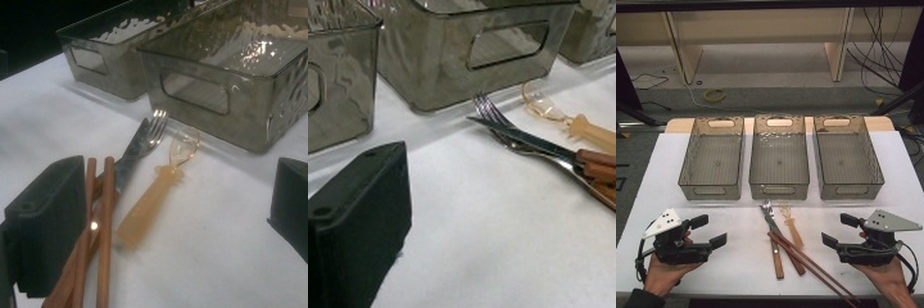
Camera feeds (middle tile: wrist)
Let me know the depth of the knife @ (598, 163). Reply in plain English.
It's about 22cm away.
Which is closer to where the photo was taken from, the spot at pixel (435, 101) or the spot at pixel (327, 82)? Reply in plain English.
The spot at pixel (327, 82), I think.
Report the depth value at the spot at pixel (481, 268). Reply in plain English.
About 19cm from the camera.
How far does the spot at pixel (435, 223) lie from the point of view of this shot? Reply in plain English.
The camera is 20cm from the spot at pixel (435, 223).
So how far away from us is the spot at pixel (589, 248) in this picture? Reply in plain English.
Around 21cm.
How far is the spot at pixel (435, 101) located from the knife @ (598, 163)? Reply in plain English.
That's roughly 12cm.
At what distance from the camera does the spot at pixel (359, 109) appear? Reply in plain English.
22cm.
